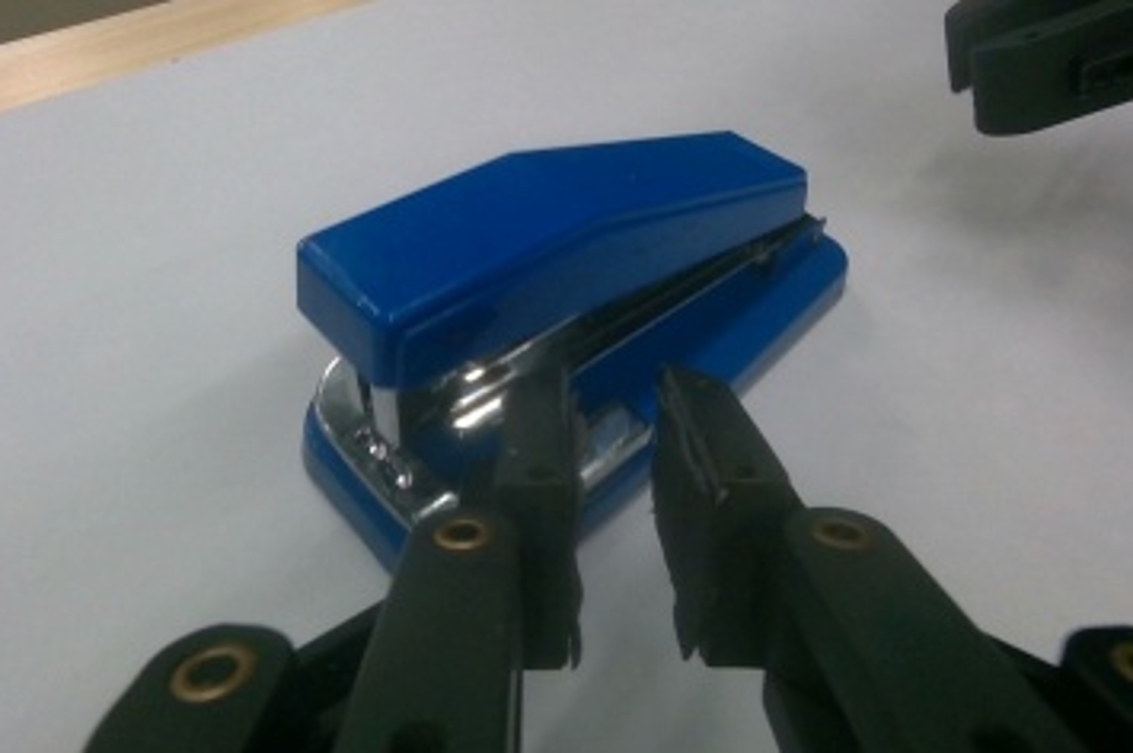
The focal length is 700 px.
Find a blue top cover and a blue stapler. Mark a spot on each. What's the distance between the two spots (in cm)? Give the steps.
Blue top cover: at (528, 240), depth ≈ 10.2 cm
Blue stapler: at (604, 263), depth ≈ 11.3 cm
Difference in the image plane ≈ 1.2 cm
Depth difference = 11.3 - 10.2 = 1.1 cm
Total distance = √(difference in the image plane² + depth difference²) = √(1.2² + 1.1²) = 1.6 cm
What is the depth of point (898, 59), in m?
0.272
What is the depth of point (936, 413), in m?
0.157
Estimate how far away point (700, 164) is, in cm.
13.9
